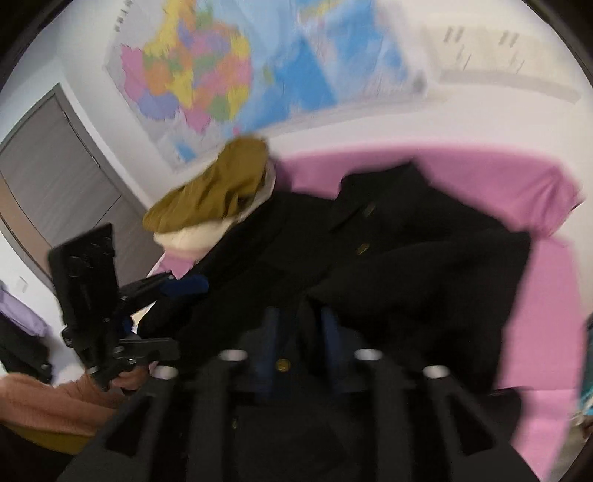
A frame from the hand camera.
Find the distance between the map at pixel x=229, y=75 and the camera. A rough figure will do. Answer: 0.36 metres or so.
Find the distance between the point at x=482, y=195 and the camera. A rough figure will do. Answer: 0.28 metres or so.
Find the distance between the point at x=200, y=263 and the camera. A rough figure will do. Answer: 0.36 metres or so.
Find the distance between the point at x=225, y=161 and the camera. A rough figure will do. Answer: 0.43 metres or so.
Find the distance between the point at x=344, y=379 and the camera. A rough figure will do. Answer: 0.07 metres or so.
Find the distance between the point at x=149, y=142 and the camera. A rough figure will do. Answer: 0.72 metres or so.
